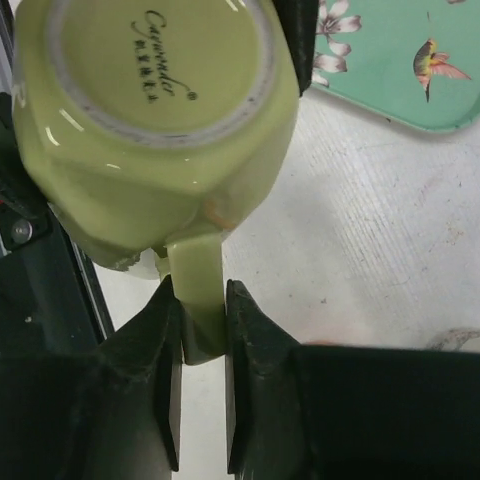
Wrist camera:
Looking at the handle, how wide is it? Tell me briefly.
Just about 14 millimeters.
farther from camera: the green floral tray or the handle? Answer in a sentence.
That's the green floral tray.
